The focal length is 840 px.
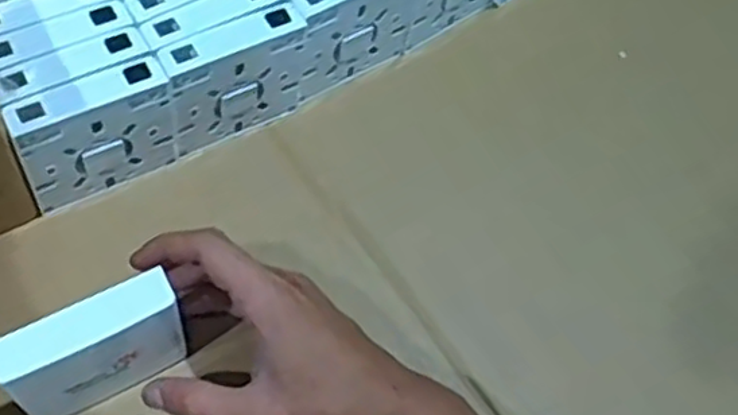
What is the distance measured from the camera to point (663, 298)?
1.858ft

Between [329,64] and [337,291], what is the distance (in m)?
0.146

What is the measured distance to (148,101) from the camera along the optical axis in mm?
450

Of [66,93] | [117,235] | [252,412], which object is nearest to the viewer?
[252,412]

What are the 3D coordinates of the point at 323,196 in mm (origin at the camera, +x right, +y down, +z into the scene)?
(-29, -7, 531)

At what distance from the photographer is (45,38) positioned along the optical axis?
443 mm

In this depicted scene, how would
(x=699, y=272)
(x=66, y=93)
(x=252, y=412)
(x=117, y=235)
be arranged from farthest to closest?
(x=699, y=272) → (x=117, y=235) → (x=66, y=93) → (x=252, y=412)

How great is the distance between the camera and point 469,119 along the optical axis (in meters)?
0.666

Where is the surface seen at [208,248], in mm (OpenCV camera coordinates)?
(-79, 20, 406)

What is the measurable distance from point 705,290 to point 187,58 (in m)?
0.354

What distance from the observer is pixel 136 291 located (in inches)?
15.18

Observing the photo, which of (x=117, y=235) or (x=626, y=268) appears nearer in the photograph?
(x=117, y=235)

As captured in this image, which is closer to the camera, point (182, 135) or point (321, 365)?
point (321, 365)

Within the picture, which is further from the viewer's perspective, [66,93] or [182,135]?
[182,135]

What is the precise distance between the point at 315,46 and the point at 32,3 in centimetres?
16.3

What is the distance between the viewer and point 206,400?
389 millimetres

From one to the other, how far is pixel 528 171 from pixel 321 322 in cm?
26.2

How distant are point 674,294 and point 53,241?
15.59 inches

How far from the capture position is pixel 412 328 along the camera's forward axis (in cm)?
49.1

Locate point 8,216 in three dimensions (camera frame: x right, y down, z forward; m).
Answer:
(-0.206, 0.005, 0.469)

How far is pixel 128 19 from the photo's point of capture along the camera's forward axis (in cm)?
45.9

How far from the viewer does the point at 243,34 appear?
1.531ft

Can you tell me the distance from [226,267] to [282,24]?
15.3cm
